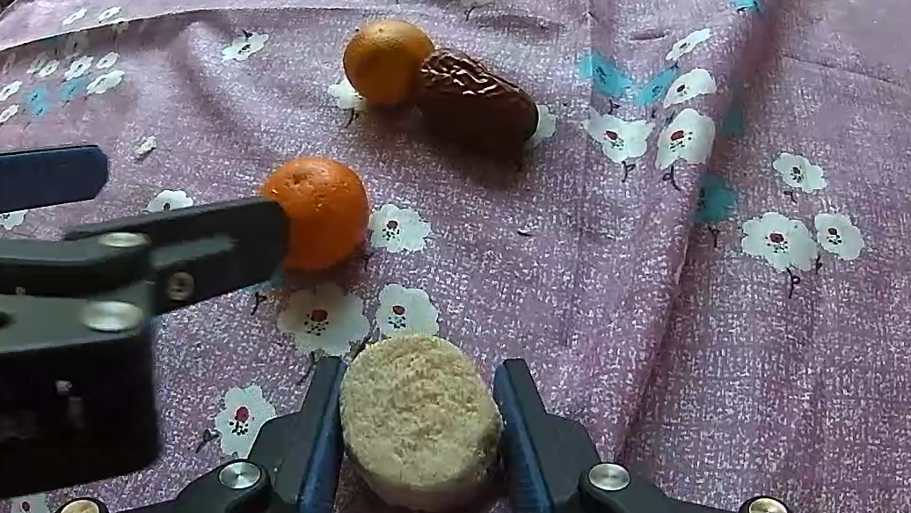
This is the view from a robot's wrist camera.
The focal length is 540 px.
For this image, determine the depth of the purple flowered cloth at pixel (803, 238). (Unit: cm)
about 13.5 cm
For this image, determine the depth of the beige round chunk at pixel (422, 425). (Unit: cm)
about 9.6 cm
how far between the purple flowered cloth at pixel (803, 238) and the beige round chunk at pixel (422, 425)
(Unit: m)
about 0.128 m
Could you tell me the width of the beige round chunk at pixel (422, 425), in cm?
about 2.8 cm
